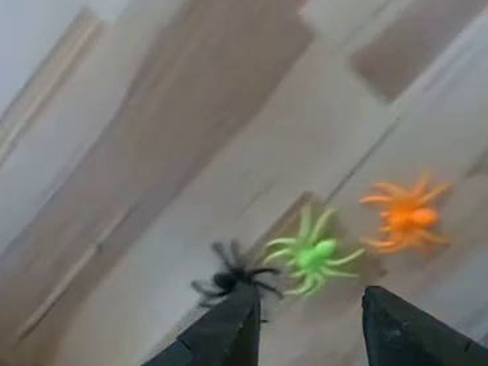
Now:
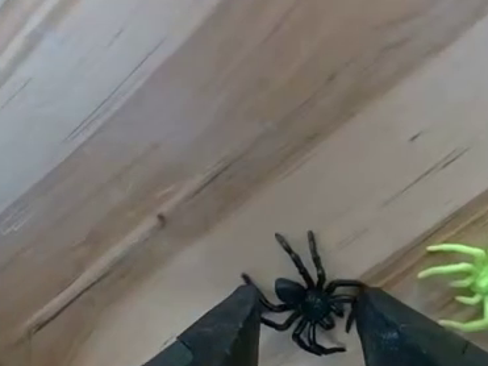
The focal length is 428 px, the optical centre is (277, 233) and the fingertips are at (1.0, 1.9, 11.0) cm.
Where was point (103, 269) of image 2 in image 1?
[66, 285]
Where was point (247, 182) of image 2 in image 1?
[149, 216]
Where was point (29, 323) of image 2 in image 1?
[21, 330]
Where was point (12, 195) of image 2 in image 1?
[5, 242]
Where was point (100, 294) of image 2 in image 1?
[65, 303]
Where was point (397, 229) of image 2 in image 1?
[249, 234]
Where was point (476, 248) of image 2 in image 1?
[291, 239]
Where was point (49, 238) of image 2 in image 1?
[30, 270]
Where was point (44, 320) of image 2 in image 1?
[30, 327]
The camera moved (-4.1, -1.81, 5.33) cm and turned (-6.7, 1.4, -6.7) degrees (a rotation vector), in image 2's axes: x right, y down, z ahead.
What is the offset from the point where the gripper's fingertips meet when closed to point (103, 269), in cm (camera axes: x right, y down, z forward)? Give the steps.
Same point in image 1: (66, 285)
Lens distortion: small
Corrected for the turn = (66, 285) rotated by (6.7, -1.4, 6.7) degrees = (52, 209)
Shift in y = 209 - 269 = -60 px
Pixels from centre = 209 - 233 = -24 px
Depth = (focal length * move down - pixels from centre * move ahead) / shift = (428 * (-1.81) - (-24) * 5.33) / (-60) = (-774.68 - (-127.92)) / (-60) = -646.76 / (-60) = 10.8 cm
Right of the camera = (x - centre x) * depth / focal length = (103 - 277) * 10.8 / 428 = -4.4 cm
Down from the camera = (y - centre y) * depth / focal length = (269 - 233) * 10.8 / 428 = 0.9 cm
Offset = (right, down, depth) - fingertips = (-4.4, 0.9, 10.8) - (1.0, 1.9, 11.0) = (-5.4, -1.0, -0.2) cm
Between the fingers? no
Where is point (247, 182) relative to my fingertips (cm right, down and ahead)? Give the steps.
Same point in image 1: (149, 216)
Lens distortion: small
Corrected for the turn = (149, 216) rotated by (6.7, -1.4, 6.7) degrees = (142, 149)
Shift in x = 142 - 247 = -105 px
Pixels from centre = 142 - 277 = -135 px
Depth = (focal length * move right - pixels from centre * move ahead) / shift = (428 * (-4.1) - (-135) * 5.33) / (-105) = (-1754.8 - (-719.55)) / (-105) = -1035.25 / (-105) = 9.9 cm
Right of the camera = (x - centre x) * depth / focal length = (247 - 277) * 9.9 / 428 = -0.7 cm
Down from the camera = (y - centre y) * depth / focal length = (182 - 233) * 9.9 / 428 = -1.2 cm
Offset = (right, down, depth) - fingertips = (-0.7, -1.2, 9.9) - (1.0, 1.9, 11.0) = (-1.7, -3.1, -1.1) cm
Between the fingers? no
